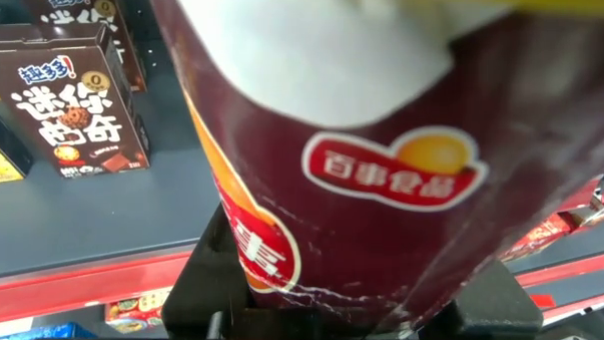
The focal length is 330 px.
Between the spot at (70, 49) and the spot at (156, 196), the one lying at greater depth is the spot at (156, 196).
The spot at (124, 25) and the spot at (2, 7) sit about 5.1 in from each other.
The spot at (70, 49) and the spot at (19, 313) are 9.2 in apart.
The estimated depth of the spot at (19, 313) from the camera is 11.6 in.
The spot at (156, 196) lies at a distance from the spot at (61, 30) of about 6.6 in.
The spot at (123, 223) is farther from the camera than the spot at (61, 30) by 2.3 in.
From the look of it, the spot at (2, 7) is 14.6 in from the camera.
Measured from the camera, the spot at (124, 25) is 15.0 in away.
